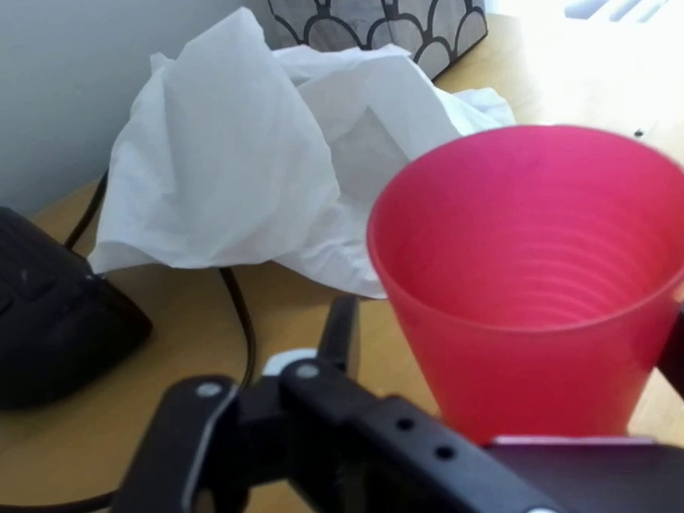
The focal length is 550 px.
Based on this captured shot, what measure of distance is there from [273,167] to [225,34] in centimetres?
5.3

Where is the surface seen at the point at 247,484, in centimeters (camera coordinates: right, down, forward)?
(-1.9, 4.8, 11.8)

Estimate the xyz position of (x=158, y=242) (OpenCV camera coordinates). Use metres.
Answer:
(-0.073, -0.006, 0.233)

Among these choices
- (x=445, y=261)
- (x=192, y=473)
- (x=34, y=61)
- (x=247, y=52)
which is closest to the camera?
(x=192, y=473)

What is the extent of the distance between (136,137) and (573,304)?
198 millimetres

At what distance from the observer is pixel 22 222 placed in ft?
0.852

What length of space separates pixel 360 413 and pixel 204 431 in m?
0.027

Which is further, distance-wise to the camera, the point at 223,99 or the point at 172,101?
the point at 172,101

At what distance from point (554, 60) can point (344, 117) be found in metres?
0.179

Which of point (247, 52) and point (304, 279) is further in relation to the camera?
point (304, 279)

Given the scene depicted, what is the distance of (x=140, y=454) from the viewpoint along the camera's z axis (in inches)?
3.71

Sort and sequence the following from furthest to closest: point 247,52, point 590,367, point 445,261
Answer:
point 247,52 > point 445,261 > point 590,367

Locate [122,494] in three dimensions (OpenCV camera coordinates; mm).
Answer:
(-32, 35, 86)

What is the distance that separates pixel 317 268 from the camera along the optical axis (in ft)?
0.790

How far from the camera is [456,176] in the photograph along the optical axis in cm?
15.0

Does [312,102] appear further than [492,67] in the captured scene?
No

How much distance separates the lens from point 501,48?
1.284 feet

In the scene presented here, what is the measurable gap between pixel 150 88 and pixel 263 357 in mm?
135

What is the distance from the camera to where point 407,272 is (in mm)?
148

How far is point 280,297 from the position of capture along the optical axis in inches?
9.89

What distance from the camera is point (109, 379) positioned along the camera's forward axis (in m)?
0.241

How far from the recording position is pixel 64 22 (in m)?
0.369

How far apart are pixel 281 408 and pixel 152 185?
0.523 feet
